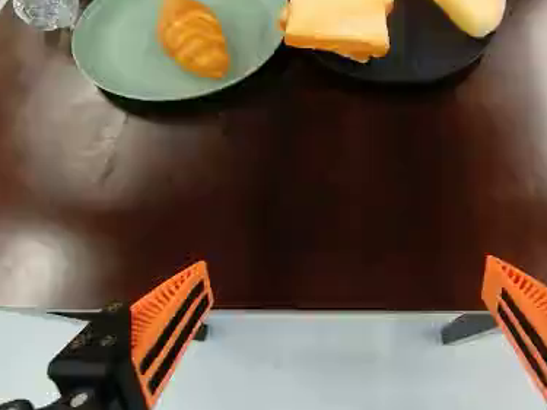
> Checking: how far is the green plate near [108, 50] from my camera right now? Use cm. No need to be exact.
46 cm
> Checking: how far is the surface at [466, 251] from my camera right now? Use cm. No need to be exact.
28 cm
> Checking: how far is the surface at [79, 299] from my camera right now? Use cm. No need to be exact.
33 cm
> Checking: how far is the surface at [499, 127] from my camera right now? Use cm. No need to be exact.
32 cm
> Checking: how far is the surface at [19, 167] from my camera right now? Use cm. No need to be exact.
41 cm
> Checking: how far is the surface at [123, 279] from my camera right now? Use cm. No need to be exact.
33 cm
